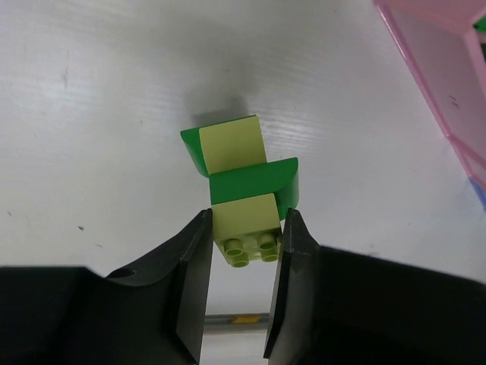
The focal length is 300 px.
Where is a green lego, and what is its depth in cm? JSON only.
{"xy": [276, 178], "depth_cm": 14.9}
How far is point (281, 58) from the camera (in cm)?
18.5
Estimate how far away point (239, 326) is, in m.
0.43
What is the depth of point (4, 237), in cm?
24.1
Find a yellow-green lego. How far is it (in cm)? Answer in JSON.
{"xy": [247, 231], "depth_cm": 13.8}
